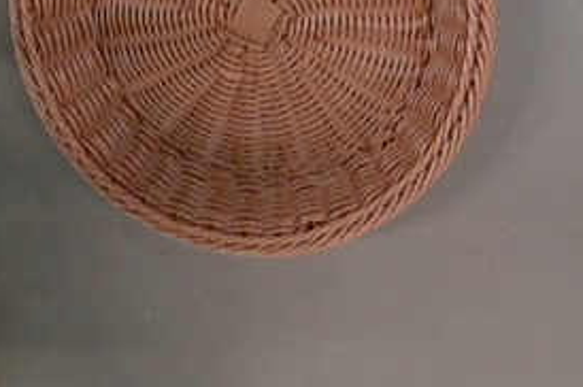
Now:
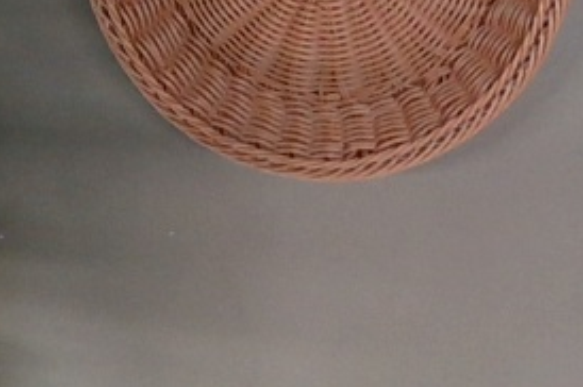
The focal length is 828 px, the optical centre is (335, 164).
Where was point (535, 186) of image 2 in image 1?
[497, 238]
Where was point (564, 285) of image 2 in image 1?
[542, 334]
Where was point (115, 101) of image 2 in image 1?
[78, 193]
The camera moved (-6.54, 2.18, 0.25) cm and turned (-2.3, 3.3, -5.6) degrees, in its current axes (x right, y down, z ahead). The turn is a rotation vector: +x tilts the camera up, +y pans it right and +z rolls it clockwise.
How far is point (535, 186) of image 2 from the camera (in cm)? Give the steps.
Match in image 1: (497, 238)
Lens distortion: small
With the camera's turn undone = (497, 238) rotated by (2.3, -3.3, 5.6) degrees = (441, 217)
Disparity in x = 441 - 535 = -94 px
Pixels from centre = 441 - 335 = 106 px
Depth = (focal length × move right - pixels from centre × move ahead) / disparity = (828 × (-6.54) - 106 × 0.25) / (-94) = (-5415.12 - 26.5) / (-94) = -5441.62 / (-94) = 57.9 cm
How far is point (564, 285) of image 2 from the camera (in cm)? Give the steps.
Match in image 1: (542, 334)
Lens distortion: small
With the camera's turn undone = (542, 334) rotated by (2.3, -3.3, 5.6) degrees = (475, 314)
Disparity in x = 475 - 564 = -89 px
Pixels from centre = 475 - 335 = 140 px
Depth = (focal length × move right - pixels from centre × move ahead) / disparity = (828 × (-6.54) - 140 × 0.25) / (-89) = (-5415.12 - 35) / (-89) = -5450.12 / (-89) = 61.2 cm
